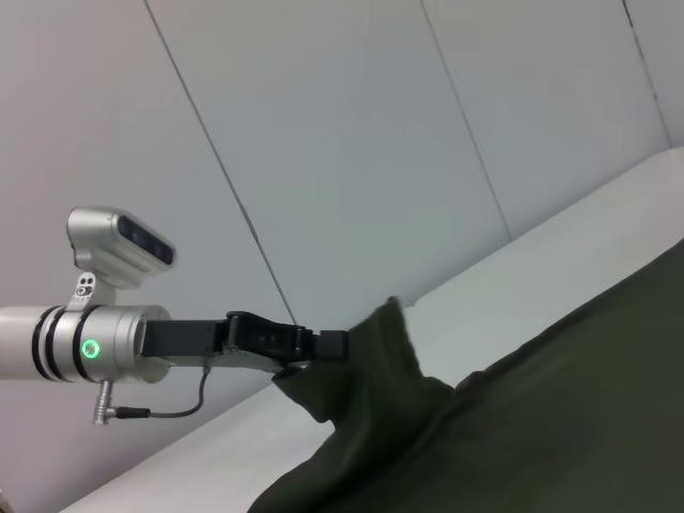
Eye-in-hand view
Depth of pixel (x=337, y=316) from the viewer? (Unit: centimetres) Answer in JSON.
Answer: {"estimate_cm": 91.3}
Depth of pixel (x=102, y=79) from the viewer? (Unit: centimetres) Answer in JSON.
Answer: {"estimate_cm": 78.5}
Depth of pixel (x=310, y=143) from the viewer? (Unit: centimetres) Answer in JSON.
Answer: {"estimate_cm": 89.5}
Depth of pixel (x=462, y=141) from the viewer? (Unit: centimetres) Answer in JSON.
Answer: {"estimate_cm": 99.6}
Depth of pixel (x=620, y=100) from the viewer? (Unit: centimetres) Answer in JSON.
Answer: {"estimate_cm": 112.3}
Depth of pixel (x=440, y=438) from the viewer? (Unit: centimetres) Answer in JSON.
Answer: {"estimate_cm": 50.9}
